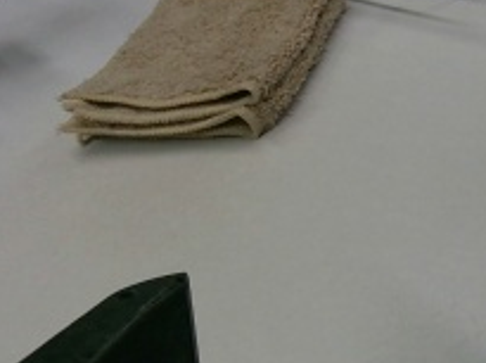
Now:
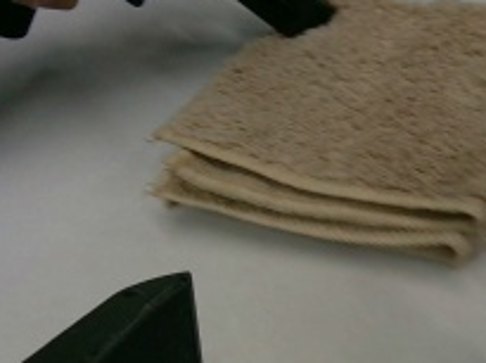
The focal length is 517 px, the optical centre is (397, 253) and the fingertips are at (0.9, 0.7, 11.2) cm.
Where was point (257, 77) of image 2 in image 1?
[138, 52]
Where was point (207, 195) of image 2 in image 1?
[96, 124]
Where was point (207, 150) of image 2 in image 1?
[95, 97]
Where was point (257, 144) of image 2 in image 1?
[129, 88]
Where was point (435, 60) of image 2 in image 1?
[257, 18]
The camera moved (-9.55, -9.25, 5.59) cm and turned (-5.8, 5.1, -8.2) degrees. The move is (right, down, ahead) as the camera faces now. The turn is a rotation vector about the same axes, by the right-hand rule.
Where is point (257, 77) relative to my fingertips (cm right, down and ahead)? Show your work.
Match in image 1: (138, 52)
Lens distortion: small
Without the rotation = (138, 52) rotated by (5.8, -5.1, 8.2) degrees = (101, -66)
Disparity in x = 101 - 257 = -156 px
Pixels from centre = 101 - 397 = -296 px
Depth = (focal length * move right - pixels from centre * move ahead) / disparity = (517 * (-9.55) - (-296) * 5.59) / (-156) = (-4937.35 - (-1654.64)) / (-156) = -3282.71 / (-156) = 21.0 cm
Right of the camera = (x - centre x) * depth / focal length = (257 - 397) * 21.0 / 517 = -5.7 cm
Down from the camera = (y - centre y) * depth / focal length = (77 - 253) * 21.0 / 517 = -7.1 cm
From the fingertips = (right, down, depth) - fingertips = (-5.7, -7.1, 21.0) - (0.9, 0.7, 11.2) = (-6.6, -7.8, 9.8) cm
Between the fingers? no
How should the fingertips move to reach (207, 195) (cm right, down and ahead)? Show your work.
Match in image 1: (96, 124)
Lens distortion: small
Without the rotation = (96, 124) rotated by (5.8, -5.1, 8.2) degrees = (46, 8)
Disparity in y = 8 - 195 = -187 px
Pixels from centre = 8 - 253 = -245 px
Depth = (focal length * move down - pixels from centre * move ahead) / disparity = (517 * (-9.25) - (-245) * 5.59) / (-187) = (-4782.25 - (-1369.55)) / (-187) = -3412.7 / (-187) = 18.2 cm
Right of the camera = (x - centre x) * depth / focal length = (207 - 397) * 18.2 / 517 = -6.7 cm
Down from the camera = (y - centre y) * depth / focal length = (195 - 253) * 18.2 / 517 = -2.0 cm
From the fingertips = (right, down, depth) - fingertips = (-6.7, -2.0, 18.2) - (0.9, 0.7, 11.2) = (-7.6, -2.7, 7.0) cm
Between the fingers? no
